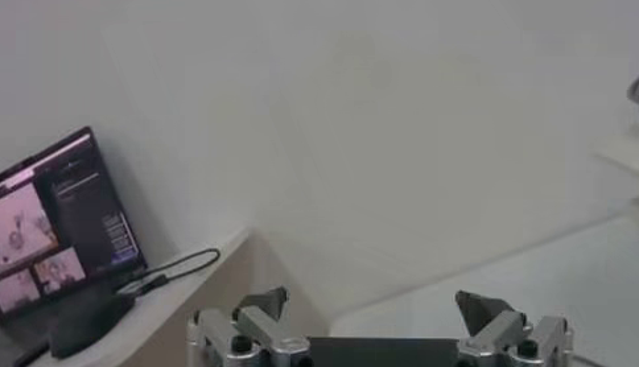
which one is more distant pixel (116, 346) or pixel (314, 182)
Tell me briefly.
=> Of the two, pixel (116, 346) and pixel (314, 182), the farther is pixel (314, 182).
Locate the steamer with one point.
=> I can't tell, because I don't see any steamer.
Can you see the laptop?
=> Yes
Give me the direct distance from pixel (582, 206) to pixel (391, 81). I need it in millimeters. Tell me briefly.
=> From pixel (582, 206) to pixel (391, 81) it is 330 mm.
